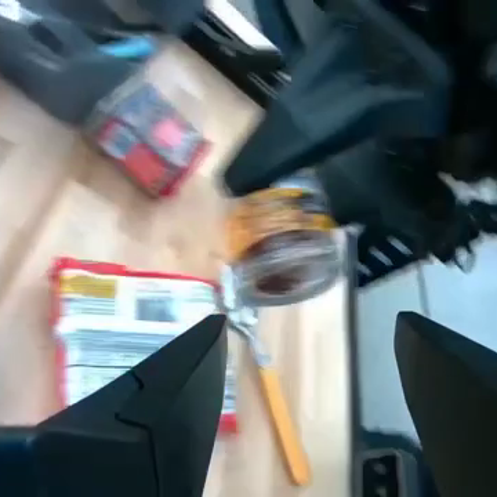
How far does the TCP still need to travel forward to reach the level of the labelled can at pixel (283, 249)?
4.3 centimetres

